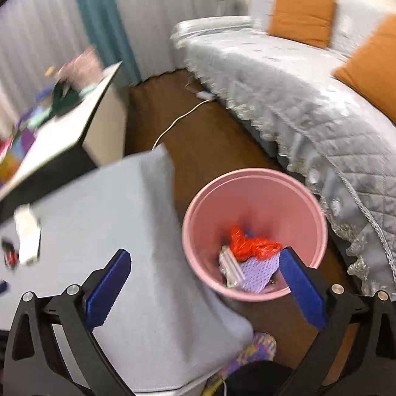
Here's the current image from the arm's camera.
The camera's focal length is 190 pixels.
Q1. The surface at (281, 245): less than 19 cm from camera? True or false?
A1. false

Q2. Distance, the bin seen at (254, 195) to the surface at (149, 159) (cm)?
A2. approx. 25.6 cm

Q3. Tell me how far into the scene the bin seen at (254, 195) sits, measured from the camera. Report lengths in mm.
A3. approx. 401 mm

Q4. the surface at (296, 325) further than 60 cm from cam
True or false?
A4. false

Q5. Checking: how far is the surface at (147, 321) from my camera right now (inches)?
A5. approx. 8.1 in

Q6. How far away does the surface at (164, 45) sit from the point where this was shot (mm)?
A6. approx. 1493 mm

